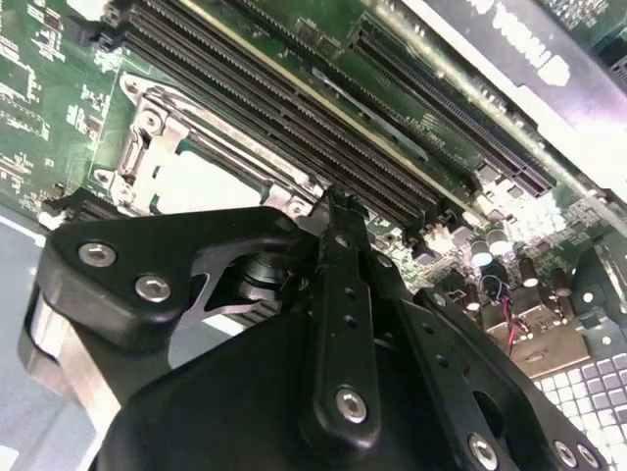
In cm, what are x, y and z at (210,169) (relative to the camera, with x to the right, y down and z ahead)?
(-4.2, -2.7, 16.2)

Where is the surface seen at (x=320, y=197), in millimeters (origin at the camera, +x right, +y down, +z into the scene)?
(4, -14, 154)

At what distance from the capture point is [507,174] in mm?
139

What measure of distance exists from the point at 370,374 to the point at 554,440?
0.138 ft

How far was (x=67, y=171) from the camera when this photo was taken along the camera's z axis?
187 mm

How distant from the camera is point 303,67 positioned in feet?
0.382

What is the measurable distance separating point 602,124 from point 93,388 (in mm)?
95

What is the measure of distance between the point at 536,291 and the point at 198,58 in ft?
0.567

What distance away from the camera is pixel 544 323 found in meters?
0.180

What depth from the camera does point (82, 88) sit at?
0.155 metres

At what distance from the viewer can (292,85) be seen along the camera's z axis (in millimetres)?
137

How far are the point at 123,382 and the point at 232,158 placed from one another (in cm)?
11.2

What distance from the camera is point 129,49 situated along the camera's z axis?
13.6 cm

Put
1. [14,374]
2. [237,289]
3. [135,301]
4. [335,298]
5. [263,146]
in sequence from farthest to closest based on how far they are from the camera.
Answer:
[14,374], [263,146], [237,289], [335,298], [135,301]

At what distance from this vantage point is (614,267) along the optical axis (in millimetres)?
152

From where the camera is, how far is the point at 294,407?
65mm

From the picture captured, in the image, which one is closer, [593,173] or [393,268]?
[593,173]

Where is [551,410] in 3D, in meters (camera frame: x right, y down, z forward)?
(0.053, 0.039, 0.086)

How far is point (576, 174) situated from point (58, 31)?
17.0 centimetres

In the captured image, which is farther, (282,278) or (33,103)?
(33,103)

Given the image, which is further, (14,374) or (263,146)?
(14,374)

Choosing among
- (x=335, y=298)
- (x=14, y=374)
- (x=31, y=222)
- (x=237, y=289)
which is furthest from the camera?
(x=31, y=222)

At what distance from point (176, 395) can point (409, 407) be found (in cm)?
4.3
